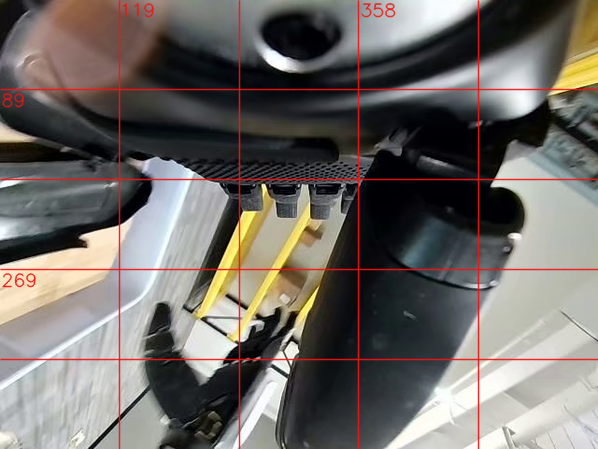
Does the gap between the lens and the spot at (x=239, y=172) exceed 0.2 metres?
no

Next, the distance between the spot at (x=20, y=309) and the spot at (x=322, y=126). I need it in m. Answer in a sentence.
Measured point to point, the spot at (x=20, y=309) and the spot at (x=322, y=126) are 0.645 metres apart.

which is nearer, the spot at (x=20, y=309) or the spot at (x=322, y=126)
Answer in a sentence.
Looking at the spot at (x=20, y=309) and the spot at (x=322, y=126), the camera sits closer to the spot at (x=322, y=126).

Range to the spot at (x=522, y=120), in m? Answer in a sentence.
By my estimate, the spot at (x=522, y=120) is 0.051 metres from the camera.

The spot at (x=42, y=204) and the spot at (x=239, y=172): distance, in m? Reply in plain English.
Straight-line distance, the spot at (x=42, y=204) to the spot at (x=239, y=172): 0.422 metres.

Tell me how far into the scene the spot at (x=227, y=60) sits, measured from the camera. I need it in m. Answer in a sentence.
The distance from the camera to the spot at (x=227, y=60) is 0.044 metres.

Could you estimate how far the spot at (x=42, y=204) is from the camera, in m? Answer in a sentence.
The camera is separated from the spot at (x=42, y=204) by 0.362 metres.

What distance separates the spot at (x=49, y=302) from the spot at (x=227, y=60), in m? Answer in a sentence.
The spot at (x=49, y=302) and the spot at (x=227, y=60) sit about 0.670 metres from each other.

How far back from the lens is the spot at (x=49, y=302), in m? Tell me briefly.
The spot at (x=49, y=302) is at a depth of 0.506 metres.

